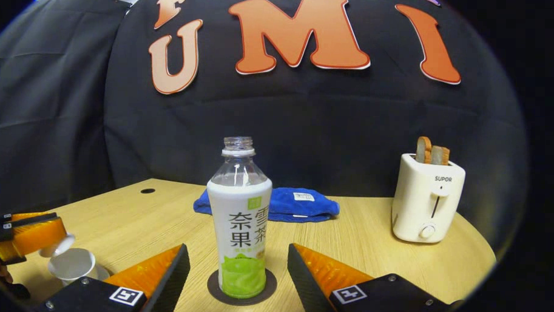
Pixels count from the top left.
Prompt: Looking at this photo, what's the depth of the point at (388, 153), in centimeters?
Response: I'd estimate 40.0 cm.

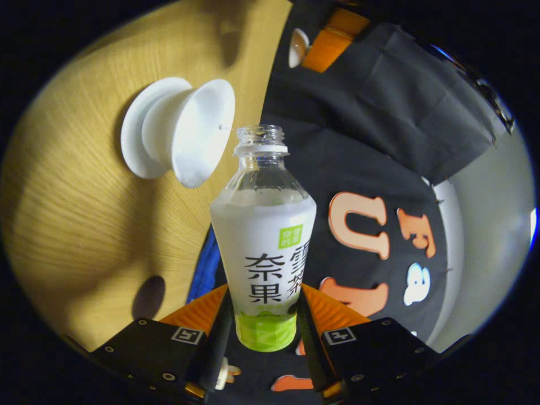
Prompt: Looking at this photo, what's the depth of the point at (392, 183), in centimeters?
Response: I'd estimate 72.0 cm.

